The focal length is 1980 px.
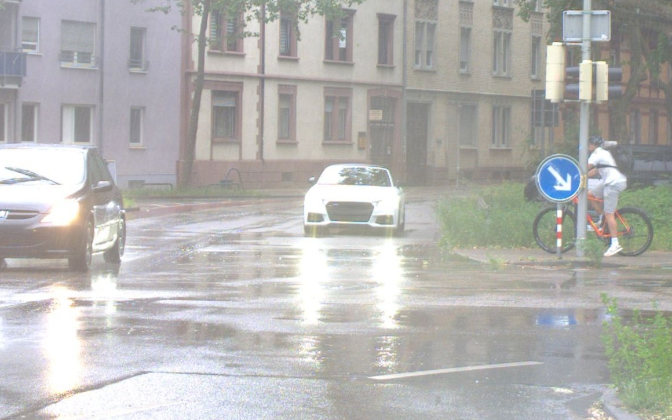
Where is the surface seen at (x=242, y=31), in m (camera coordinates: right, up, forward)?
(-3.53, 6.70, 74.94)

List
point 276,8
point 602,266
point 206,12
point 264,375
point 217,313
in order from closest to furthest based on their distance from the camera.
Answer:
point 264,375 → point 217,313 → point 602,266 → point 276,8 → point 206,12

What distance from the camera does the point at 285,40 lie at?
77.7 metres

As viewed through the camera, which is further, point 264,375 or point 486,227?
point 486,227

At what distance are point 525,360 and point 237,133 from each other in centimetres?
4851

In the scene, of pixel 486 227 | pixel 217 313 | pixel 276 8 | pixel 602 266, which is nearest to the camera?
pixel 217 313

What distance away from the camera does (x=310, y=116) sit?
79.5 metres

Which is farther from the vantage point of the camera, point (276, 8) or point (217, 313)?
point (276, 8)

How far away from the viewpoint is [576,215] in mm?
27700

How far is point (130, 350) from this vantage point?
13701mm

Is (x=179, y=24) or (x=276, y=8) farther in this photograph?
(x=179, y=24)

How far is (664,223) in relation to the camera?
1188 inches

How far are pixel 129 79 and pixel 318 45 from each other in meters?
12.4

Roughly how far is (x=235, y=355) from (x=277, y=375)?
33.8 inches

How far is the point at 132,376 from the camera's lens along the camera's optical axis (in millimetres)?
12158

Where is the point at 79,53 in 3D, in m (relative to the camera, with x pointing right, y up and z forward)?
(-8.67, 5.24, 66.91)

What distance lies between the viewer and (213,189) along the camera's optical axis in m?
67.3

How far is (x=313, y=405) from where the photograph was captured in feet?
37.1

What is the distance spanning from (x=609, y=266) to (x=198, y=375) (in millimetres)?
15612

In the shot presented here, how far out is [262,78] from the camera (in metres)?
76.1

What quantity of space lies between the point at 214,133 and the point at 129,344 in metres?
54.0

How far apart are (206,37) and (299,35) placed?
252 inches

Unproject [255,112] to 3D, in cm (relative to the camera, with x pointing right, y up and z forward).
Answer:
(-307, 371, 7600)
